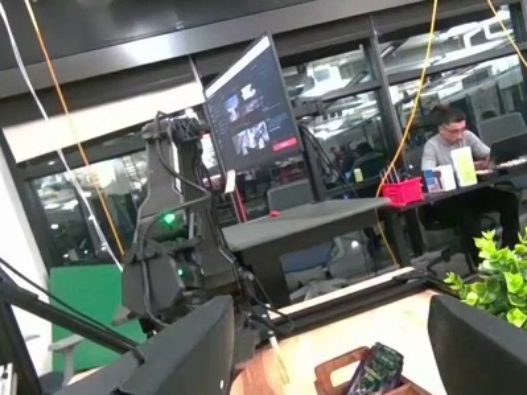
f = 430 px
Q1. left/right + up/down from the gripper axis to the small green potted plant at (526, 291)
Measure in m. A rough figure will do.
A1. right: 0.18, down: 0.11

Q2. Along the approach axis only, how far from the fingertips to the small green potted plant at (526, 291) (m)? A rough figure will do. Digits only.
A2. 0.23

